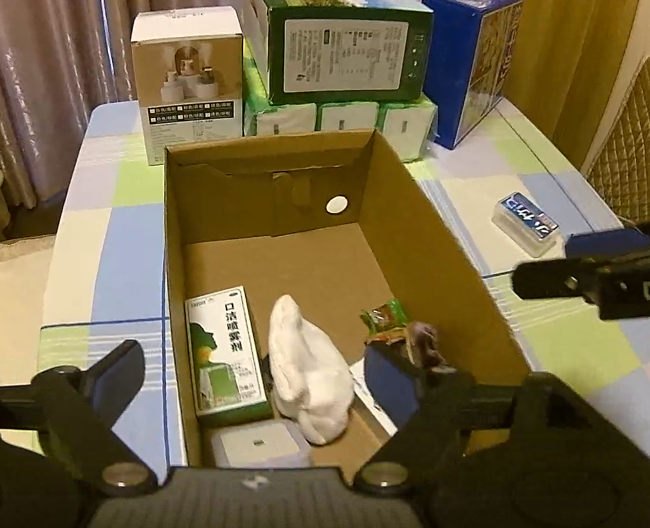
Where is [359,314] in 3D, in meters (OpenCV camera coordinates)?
(0.035, 0.049, 0.437)

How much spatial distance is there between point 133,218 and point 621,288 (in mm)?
490

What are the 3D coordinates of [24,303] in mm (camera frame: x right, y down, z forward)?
(-552, 81, 683)

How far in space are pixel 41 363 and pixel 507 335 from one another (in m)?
0.397

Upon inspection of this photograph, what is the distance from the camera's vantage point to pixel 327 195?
47.6 cm

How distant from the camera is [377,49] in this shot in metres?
0.485

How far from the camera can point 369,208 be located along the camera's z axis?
48.4 cm

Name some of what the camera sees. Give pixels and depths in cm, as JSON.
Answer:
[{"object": "table", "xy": [113, 243], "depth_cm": 46.0}]

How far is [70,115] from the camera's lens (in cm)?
137.0

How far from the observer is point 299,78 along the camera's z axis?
49.0cm

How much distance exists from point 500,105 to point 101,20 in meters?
1.237

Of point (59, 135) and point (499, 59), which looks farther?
point (59, 135)

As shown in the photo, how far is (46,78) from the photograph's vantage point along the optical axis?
1.234 metres

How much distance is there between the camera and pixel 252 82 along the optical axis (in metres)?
0.547

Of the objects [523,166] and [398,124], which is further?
[523,166]

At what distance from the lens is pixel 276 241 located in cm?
49.1

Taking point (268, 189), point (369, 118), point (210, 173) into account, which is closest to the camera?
point (210, 173)

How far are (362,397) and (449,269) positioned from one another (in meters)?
0.123
